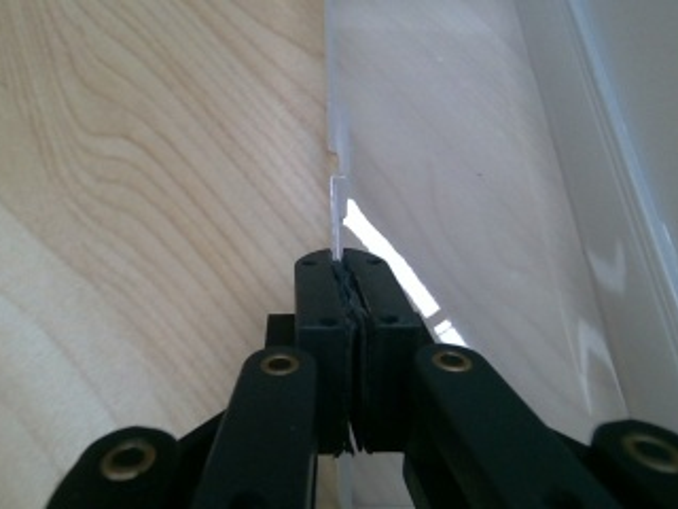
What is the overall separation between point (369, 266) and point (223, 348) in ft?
0.144

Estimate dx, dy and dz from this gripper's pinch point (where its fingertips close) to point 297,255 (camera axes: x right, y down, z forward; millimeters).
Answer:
(-10, -6, 11)

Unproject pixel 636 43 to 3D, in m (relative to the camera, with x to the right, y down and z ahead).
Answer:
(0.101, -0.072, 0.166)

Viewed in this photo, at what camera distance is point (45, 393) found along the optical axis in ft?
0.340

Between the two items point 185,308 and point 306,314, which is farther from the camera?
point 185,308

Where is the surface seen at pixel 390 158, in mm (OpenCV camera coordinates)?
(15, -29, 139)

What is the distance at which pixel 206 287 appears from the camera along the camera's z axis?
0.118 m

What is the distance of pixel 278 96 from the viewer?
145 millimetres

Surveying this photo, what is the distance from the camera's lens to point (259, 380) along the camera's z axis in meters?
0.065

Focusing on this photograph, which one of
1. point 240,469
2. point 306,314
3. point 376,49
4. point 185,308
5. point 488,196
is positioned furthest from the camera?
point 376,49

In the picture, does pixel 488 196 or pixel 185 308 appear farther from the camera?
pixel 488 196

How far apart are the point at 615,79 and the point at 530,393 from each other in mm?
106

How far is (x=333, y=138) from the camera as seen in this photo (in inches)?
5.52

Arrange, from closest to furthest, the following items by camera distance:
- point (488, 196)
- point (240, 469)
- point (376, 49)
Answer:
point (240, 469) < point (488, 196) < point (376, 49)

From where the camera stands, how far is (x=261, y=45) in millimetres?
154

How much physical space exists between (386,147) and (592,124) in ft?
0.194

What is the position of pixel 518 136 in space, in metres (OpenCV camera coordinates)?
(0.054, -0.036, 0.146)

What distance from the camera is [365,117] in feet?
0.475

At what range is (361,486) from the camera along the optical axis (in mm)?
85

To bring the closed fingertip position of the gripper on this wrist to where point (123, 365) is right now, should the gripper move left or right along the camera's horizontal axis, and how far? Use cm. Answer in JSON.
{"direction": "left", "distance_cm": 5.1}

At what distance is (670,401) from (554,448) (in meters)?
0.057

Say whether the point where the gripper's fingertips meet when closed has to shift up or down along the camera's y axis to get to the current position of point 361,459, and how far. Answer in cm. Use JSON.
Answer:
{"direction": "down", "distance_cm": 3.2}

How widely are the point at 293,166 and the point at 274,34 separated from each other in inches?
2.16

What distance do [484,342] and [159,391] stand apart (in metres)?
0.080

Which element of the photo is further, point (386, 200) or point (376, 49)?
point (376, 49)

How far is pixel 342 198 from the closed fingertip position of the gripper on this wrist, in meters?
0.030

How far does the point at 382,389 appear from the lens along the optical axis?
2.99 inches
